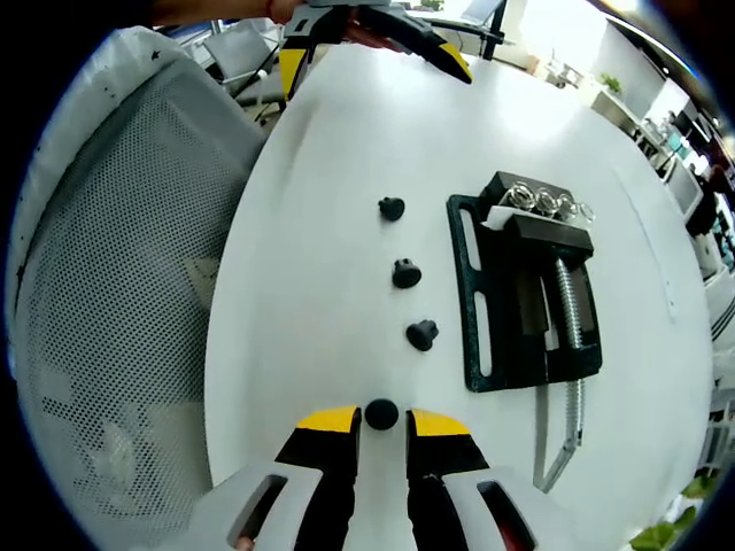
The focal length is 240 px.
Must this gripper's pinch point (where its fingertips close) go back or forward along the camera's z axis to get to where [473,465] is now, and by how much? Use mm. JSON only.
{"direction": "back", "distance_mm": 67}

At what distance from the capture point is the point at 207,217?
177mm

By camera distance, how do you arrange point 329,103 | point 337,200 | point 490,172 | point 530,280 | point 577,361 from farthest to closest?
point 329,103
point 490,172
point 337,200
point 530,280
point 577,361

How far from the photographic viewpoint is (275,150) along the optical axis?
0.206 m

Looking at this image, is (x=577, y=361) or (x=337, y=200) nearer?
(x=577, y=361)

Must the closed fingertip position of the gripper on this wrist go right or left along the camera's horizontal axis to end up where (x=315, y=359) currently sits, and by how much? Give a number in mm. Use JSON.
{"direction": "left", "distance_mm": 44}

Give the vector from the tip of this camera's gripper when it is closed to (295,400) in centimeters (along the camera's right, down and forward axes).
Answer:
(-5.6, 0.4, 1.0)

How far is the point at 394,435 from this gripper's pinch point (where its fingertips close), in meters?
0.025

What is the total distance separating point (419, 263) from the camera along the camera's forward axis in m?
0.168

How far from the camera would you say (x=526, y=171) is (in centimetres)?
21.1

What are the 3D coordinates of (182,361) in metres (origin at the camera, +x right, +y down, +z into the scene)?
(-0.156, 0.052, 0.141)

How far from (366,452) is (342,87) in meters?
0.424

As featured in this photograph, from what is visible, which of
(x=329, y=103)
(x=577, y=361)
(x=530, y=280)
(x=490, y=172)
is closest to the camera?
(x=577, y=361)

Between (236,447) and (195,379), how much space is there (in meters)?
0.067

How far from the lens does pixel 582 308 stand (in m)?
0.134

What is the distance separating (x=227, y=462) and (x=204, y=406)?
0.141 feet

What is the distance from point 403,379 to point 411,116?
0.915ft

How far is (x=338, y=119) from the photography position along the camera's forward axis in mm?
225

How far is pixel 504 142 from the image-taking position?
0.744ft

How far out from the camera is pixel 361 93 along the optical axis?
252mm

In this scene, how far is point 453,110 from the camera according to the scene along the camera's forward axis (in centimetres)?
24.4

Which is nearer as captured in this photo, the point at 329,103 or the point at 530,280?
the point at 530,280

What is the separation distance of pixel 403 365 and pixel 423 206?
12.3cm

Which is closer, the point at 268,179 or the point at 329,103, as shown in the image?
the point at 268,179

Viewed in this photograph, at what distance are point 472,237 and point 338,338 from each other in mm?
124

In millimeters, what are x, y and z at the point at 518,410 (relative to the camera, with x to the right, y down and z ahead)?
(96, 80, 136)

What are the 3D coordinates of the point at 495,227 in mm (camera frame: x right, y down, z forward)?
(77, -44, 145)
